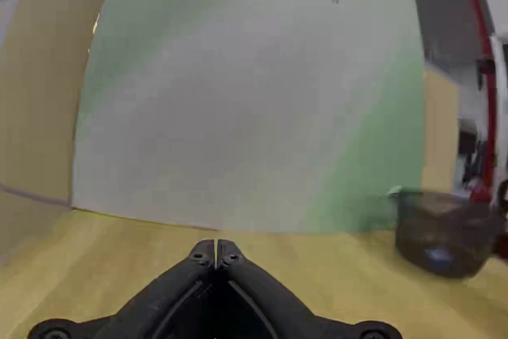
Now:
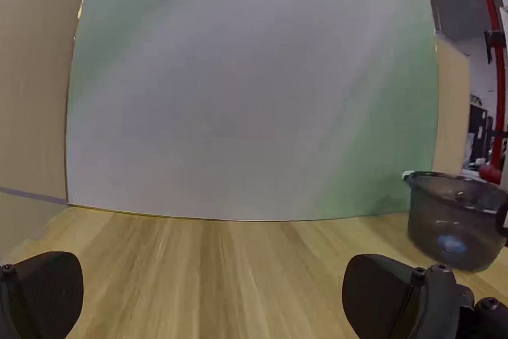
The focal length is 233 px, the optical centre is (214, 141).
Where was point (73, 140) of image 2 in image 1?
[81, 146]
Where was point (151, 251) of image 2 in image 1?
[151, 253]
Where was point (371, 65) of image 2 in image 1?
[361, 91]
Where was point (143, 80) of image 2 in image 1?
[151, 95]
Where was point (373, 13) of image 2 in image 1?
[364, 42]
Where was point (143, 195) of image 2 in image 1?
[144, 203]
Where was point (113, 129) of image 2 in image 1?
[121, 139]
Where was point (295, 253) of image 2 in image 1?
[286, 261]
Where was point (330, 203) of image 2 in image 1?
[320, 219]
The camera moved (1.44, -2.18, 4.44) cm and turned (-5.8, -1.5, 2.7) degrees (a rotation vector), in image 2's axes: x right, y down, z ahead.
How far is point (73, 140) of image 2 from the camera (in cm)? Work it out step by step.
In image 1: (81, 146)
Lens distortion: too large to triangulate
Depth by eye ≈ 50.5 cm
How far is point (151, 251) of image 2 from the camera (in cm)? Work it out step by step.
In image 1: (151, 253)
Lens distortion: too large to triangulate
Depth by eye ≈ 39.6 cm
